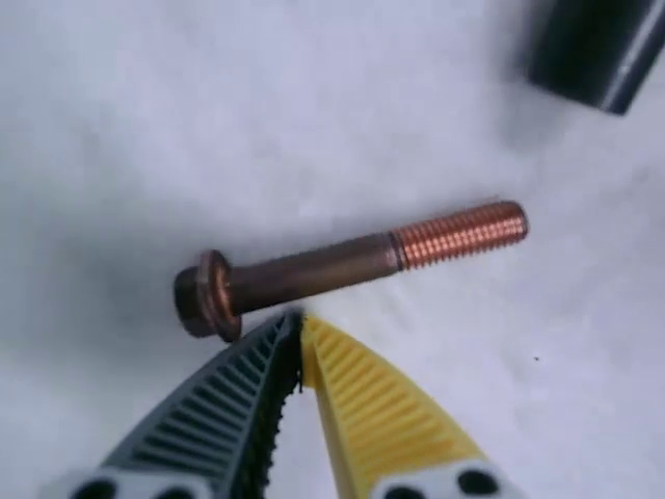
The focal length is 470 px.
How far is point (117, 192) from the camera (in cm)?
9.7
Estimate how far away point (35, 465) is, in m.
0.14
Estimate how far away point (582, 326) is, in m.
0.12
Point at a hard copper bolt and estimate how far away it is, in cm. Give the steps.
Pixel: (343, 265)
Edge pixels: (177, 311), (486, 203)
Size in the image = √((486 - 177)² + (311 - 203)²) = 327 px
Real size ≈ 7.3 cm
Depth = focal length × real size / size in the image = 470 × 7.3 / 327 = 10.5 cm
